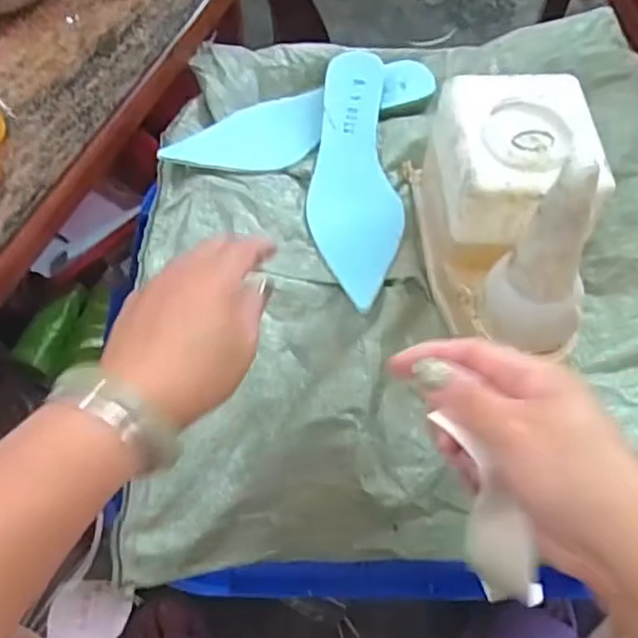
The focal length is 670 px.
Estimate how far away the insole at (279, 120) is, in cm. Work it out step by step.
Opposite edges: (195, 166), (414, 61)
Real size ~ 21.2 cm
Apparent size = sqrt((414 - 195)**2 + (166 - 61)**2) = 243 px
Distance from the camera = focal length * real size / apparent size = 670 * 21.2 / 243 = 58.5 cm
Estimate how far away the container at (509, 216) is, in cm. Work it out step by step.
Opposite edges: (522, 74), (522, 350)
Real size ~ 18.9 cm
Apparent size = 350 - 74 = 276 px
Distance from the camera = focal length * real size / apparent size = 670 * 18.9 / 276 = 45.9 cm
